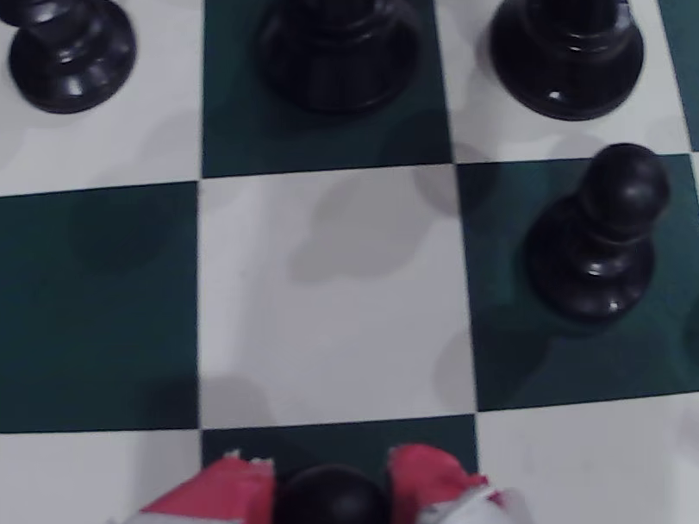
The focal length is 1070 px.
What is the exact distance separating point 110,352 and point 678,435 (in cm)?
7.9

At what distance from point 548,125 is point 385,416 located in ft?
0.17

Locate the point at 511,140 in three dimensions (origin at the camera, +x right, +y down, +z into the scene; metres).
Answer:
(0.024, -0.018, 0.155)

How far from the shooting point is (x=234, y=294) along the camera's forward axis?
147 mm

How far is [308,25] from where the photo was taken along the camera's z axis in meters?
0.15

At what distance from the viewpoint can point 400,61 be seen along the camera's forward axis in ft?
0.51

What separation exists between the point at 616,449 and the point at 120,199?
0.08 metres

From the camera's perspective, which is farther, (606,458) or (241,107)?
(241,107)

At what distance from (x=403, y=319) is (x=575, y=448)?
0.097 ft

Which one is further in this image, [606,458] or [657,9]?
[657,9]

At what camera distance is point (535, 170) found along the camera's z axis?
15.3 centimetres

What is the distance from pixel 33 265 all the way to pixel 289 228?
0.124 ft

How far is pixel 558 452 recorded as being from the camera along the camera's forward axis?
138 millimetres

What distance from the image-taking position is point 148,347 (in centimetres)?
14.5

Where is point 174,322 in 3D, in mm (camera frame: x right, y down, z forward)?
(-24, 8, 146)

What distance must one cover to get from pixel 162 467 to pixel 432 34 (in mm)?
77

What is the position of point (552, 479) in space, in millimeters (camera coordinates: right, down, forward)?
(27, 29, 137)

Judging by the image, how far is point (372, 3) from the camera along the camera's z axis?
147 millimetres

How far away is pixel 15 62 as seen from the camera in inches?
6.07

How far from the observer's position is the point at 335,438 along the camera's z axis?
0.14 metres
